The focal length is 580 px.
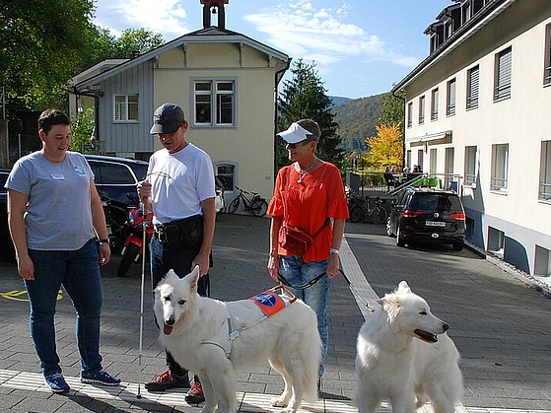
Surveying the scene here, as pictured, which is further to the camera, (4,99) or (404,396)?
(4,99)

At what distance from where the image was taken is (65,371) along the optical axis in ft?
16.6

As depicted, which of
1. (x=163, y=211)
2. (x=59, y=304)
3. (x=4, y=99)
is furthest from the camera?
(x=4, y=99)

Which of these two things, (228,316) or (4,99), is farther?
(4,99)

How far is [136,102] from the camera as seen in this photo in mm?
26821

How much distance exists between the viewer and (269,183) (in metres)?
26.8

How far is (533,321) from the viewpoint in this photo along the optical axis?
908 centimetres

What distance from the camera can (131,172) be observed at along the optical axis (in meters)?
11.8

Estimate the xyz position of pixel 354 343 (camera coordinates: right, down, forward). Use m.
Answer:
(0.89, 1.55, 6.54)

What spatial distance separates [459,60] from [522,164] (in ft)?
30.9

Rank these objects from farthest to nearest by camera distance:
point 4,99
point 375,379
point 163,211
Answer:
point 4,99 > point 163,211 > point 375,379

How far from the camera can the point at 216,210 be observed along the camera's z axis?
4797 millimetres

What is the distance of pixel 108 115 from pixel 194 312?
24.2 meters

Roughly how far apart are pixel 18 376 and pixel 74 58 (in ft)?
108

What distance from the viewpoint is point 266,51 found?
25.5 meters

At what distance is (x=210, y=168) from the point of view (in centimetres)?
464

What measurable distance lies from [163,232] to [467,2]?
26.0m

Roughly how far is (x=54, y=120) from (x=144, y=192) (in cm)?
87

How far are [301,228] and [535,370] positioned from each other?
2.92 meters

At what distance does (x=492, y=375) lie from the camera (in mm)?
5516

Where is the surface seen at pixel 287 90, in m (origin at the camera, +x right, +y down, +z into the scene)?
(1.22, -12.17, 60.89)

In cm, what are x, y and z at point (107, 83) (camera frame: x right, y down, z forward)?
(-774, -569, 2650)

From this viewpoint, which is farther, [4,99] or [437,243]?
[4,99]
